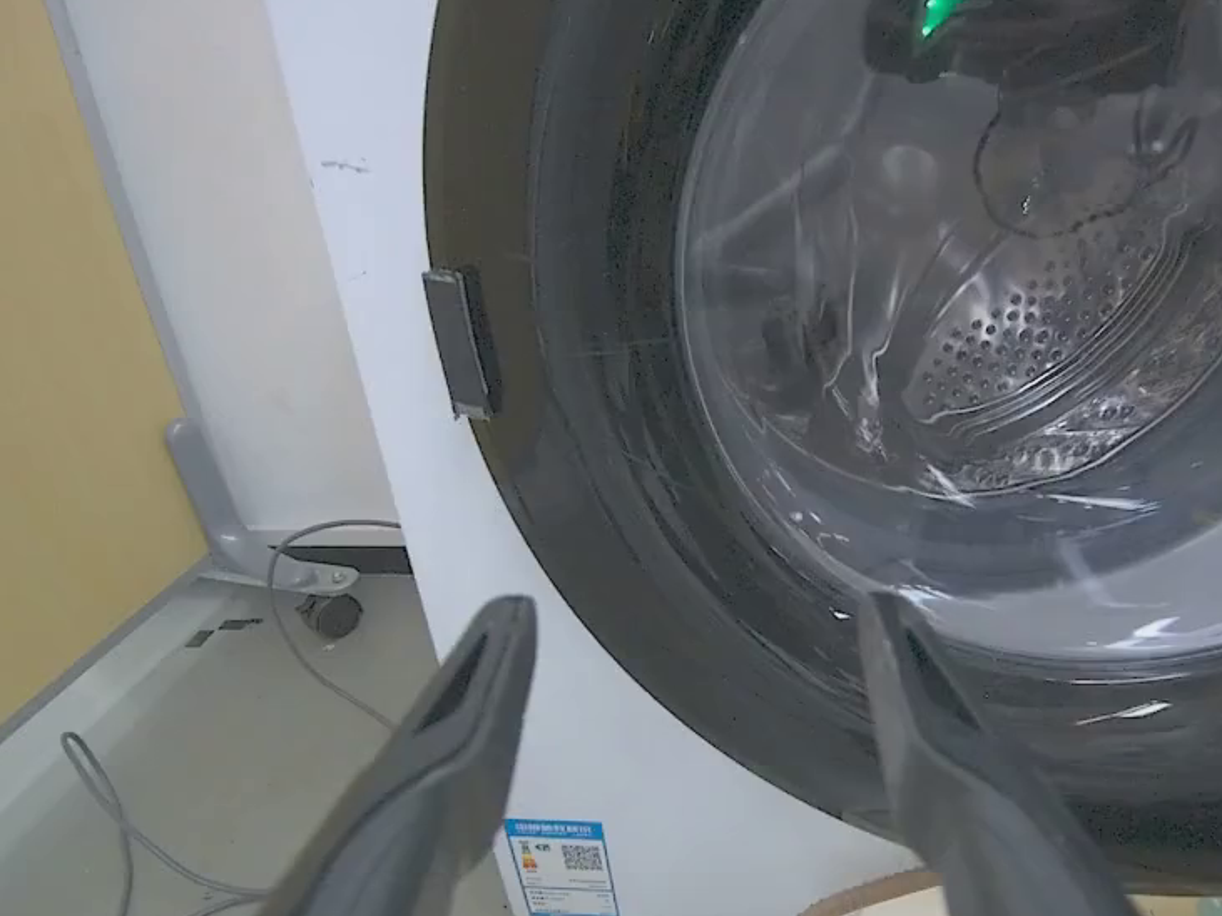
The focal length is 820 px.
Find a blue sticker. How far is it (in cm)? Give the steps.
Position in the image: (555, 848)
Edge pixels: (515, 870), (611, 870)
Apparent span = 611 - 515 = 96 px
Physical span ≈ 6.8 cm
Distance = focal length * physical span / apparent span = 820 * 6.8 / 96 = 58.1 cm
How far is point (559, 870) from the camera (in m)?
0.567
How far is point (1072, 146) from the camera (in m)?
0.347
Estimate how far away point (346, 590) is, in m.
1.017
